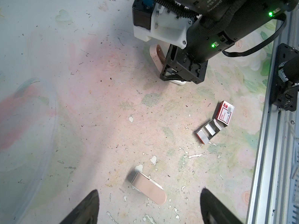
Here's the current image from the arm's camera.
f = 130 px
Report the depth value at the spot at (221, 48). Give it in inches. Approximately 6.8 inches
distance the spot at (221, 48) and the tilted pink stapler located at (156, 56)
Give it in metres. Approximately 0.123 metres
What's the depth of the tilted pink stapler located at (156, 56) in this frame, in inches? Approximately 10.4 inches
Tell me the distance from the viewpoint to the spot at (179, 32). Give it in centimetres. Approximately 18.9 centimetres
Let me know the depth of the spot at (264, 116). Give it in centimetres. Approximately 33.4 centimetres
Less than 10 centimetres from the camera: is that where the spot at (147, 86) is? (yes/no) No
